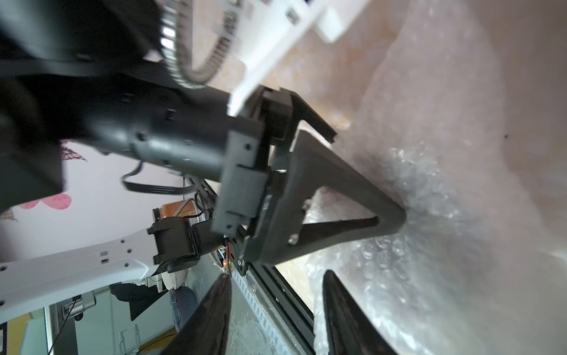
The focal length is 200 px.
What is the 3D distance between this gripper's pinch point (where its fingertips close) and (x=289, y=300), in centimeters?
25.7

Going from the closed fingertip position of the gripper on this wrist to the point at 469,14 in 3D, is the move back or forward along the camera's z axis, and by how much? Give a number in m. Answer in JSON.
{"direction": "forward", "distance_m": 0.033}

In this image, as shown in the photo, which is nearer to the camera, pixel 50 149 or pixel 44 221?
pixel 50 149

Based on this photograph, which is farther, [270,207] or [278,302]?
[278,302]

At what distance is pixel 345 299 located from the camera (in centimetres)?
7.3

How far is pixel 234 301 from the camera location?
1.552 ft

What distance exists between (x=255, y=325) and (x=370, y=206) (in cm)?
40.8

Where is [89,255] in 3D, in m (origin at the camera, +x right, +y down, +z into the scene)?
(-0.261, 0.109, 0.277)

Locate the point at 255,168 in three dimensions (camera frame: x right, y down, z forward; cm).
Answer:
(-1.1, -0.2, 9.9)

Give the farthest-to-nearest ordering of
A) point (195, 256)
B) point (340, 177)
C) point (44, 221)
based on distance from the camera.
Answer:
point (44, 221) → point (195, 256) → point (340, 177)

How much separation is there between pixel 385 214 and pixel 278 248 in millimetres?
65

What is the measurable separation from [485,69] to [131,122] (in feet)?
0.713

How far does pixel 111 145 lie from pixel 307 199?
119 millimetres

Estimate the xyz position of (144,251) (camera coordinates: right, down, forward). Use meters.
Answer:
(-0.210, 0.118, 0.315)

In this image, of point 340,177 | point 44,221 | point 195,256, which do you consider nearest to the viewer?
point 340,177

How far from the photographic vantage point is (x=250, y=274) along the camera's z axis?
39.3 cm

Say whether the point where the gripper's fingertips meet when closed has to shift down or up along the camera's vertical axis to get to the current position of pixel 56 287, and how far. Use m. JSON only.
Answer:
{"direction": "down", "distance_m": 0.081}

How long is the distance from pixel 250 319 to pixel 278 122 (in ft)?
1.408

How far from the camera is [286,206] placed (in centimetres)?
9.5

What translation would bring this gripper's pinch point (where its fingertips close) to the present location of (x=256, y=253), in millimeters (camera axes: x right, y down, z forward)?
(-12, -10, 11)

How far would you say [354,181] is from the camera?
9.9 cm

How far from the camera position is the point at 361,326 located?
6.3 centimetres

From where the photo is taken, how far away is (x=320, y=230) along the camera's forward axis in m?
0.115

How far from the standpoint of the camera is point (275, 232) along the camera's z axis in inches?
3.95

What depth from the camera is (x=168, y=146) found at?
0.116 m

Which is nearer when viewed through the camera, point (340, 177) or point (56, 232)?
point (340, 177)
